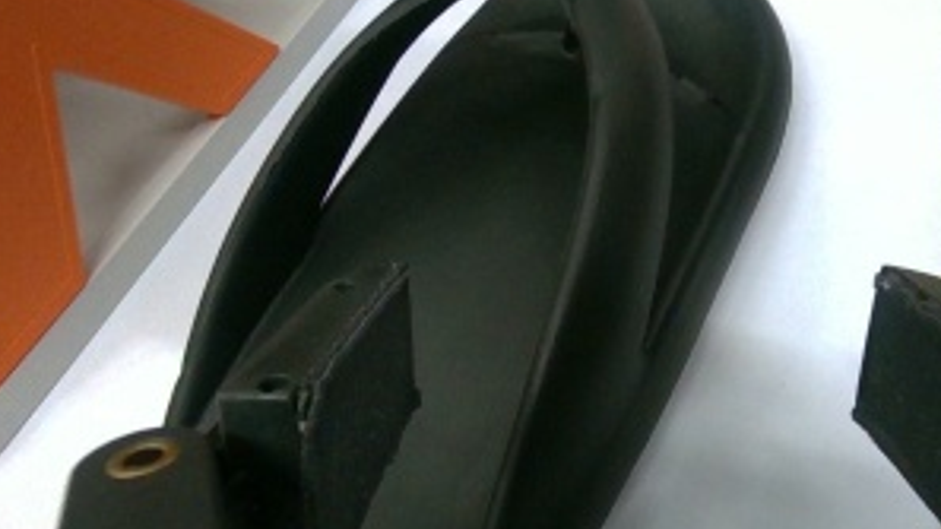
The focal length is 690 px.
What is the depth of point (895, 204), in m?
0.20
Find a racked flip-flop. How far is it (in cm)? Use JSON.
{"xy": [492, 277], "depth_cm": 17.8}
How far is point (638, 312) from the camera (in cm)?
14.4
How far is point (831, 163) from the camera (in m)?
0.21
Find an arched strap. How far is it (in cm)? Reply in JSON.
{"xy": [622, 191], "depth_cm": 14.3}
